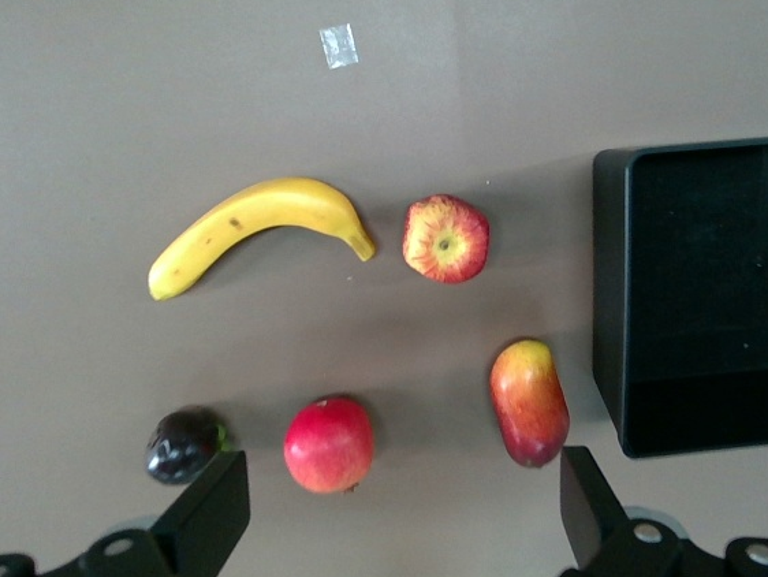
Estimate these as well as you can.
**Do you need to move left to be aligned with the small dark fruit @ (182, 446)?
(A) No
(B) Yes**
B

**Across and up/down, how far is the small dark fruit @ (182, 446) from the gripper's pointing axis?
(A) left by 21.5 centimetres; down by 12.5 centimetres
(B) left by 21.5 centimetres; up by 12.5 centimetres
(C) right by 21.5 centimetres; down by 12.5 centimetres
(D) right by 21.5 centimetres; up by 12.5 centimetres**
A

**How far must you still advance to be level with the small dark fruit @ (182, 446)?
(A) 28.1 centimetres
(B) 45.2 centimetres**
A

